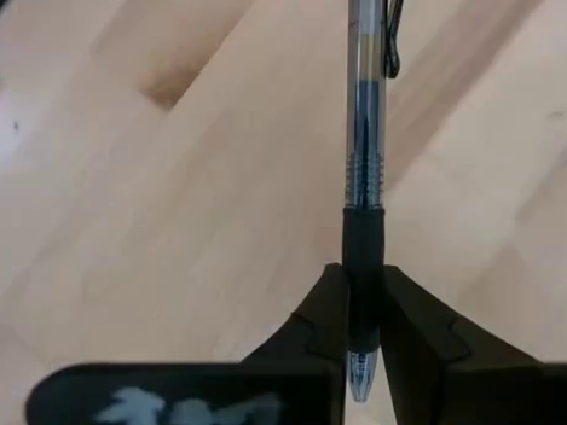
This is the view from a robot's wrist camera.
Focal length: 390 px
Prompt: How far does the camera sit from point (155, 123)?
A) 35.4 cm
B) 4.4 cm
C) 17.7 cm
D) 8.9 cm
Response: C)

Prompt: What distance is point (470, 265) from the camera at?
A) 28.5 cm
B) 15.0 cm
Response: B)

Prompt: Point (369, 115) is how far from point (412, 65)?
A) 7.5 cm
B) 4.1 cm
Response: A)

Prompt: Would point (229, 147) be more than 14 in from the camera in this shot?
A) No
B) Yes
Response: A)

